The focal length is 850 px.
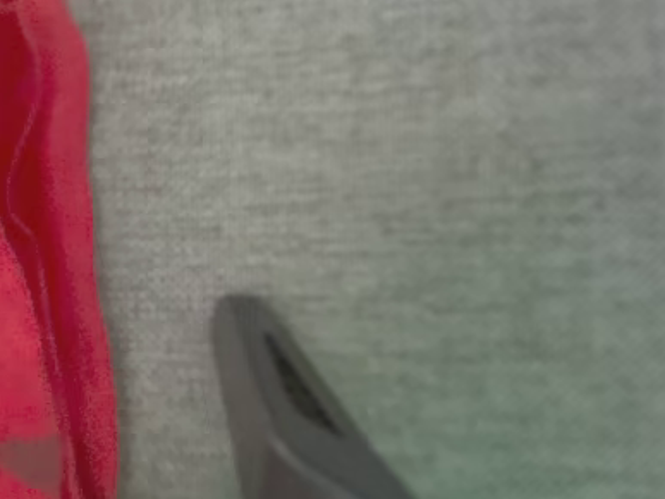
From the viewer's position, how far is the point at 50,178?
98mm

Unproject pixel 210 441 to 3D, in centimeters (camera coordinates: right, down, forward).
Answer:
(-1.4, 2.3, 10.1)

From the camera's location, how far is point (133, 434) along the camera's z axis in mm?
100

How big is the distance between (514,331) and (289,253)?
26mm

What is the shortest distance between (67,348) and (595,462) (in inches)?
2.35

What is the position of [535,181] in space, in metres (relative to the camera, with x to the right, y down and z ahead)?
(0.021, -0.008, 0.107)

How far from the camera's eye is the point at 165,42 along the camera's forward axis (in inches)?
4.12

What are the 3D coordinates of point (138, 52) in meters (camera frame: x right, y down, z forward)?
(-0.024, -0.025, 0.104)

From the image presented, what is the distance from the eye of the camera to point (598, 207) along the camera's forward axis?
10.7 centimetres

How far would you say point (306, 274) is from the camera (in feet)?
0.34

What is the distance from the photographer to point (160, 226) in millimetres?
102

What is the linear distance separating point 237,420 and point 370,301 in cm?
2.2

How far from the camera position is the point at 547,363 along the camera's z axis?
10.5 cm

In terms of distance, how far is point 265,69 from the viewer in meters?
0.10

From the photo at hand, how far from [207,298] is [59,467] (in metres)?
0.03

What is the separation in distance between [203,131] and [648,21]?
5.0cm

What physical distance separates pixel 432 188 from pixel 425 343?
1.8 cm

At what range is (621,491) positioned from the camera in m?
0.10
